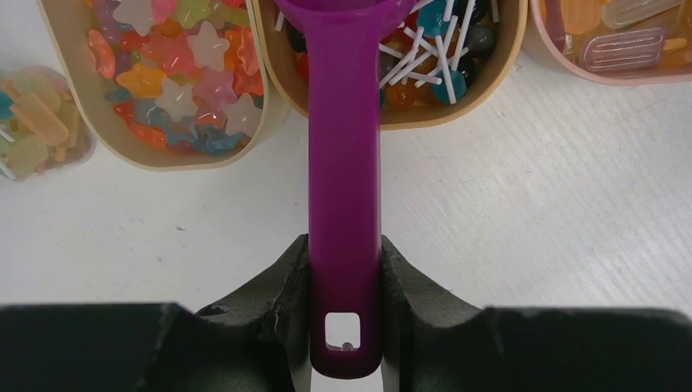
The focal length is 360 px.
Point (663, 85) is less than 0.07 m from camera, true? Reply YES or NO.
NO
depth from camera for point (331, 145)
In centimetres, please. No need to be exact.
about 11 cm
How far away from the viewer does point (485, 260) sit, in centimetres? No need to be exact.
about 21 cm
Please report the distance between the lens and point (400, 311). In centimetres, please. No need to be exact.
about 7 cm
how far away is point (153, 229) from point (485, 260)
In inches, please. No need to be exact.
about 9 in
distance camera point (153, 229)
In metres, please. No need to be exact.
about 0.25 m
